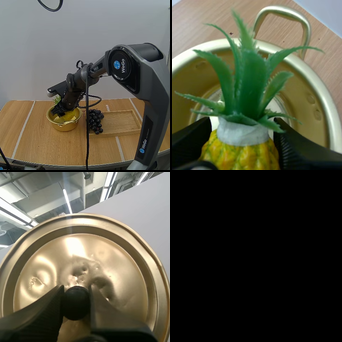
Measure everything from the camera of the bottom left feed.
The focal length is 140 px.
**Straight-line distance, the spot at pixel 147,192 to the spot at pixel 48,193 in metres? Format: JSON**
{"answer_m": 2.2}

**Looking at this photo, what's the depth of the spot at pixel 147,192 in metres? Format: JSON**
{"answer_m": 0.3}

**I want to know how far the spot at pixel 161,237 is from the camera. [metres] Format: JSON**
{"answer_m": 0.3}

